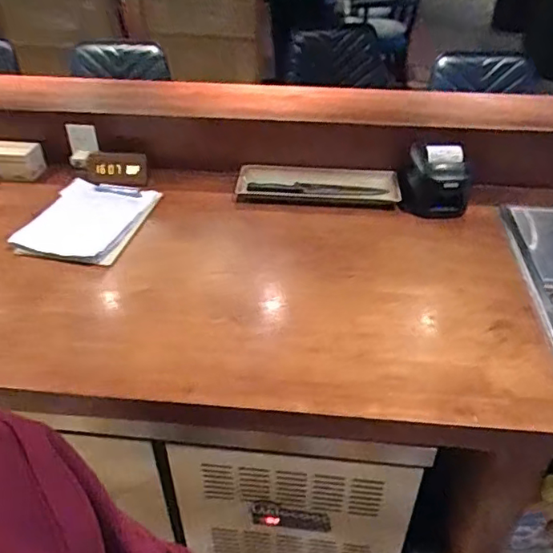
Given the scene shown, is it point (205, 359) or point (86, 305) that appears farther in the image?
point (86, 305)

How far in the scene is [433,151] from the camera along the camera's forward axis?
1.243 meters

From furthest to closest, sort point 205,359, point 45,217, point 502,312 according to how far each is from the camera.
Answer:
point 45,217 → point 502,312 → point 205,359

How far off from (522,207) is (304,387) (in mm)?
771

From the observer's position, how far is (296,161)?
147.8cm

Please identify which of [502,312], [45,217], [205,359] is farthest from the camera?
[45,217]

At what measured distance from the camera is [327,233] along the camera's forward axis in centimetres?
122.3

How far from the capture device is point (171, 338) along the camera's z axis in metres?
0.960

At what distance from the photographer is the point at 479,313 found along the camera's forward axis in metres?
1.018

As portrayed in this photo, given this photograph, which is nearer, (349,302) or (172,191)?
(349,302)

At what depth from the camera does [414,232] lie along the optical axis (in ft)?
4.027

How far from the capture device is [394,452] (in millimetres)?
880

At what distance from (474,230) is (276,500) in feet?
2.292

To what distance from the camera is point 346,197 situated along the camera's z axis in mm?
1340

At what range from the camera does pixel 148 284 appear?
1.088 m

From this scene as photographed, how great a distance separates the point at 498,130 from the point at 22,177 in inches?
45.68

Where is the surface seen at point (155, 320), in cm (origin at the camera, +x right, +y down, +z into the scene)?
(-22.0, 8.0, 100.4)

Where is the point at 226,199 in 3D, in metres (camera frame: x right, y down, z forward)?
(-0.125, -0.190, 1.369)

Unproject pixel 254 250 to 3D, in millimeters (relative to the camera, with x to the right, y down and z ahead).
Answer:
(-46, -55, 1157)

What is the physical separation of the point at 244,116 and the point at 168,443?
85.3 centimetres

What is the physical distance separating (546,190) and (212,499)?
1042mm

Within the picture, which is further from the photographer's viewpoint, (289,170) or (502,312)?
(289,170)

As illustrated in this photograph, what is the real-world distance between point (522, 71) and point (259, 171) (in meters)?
1.210
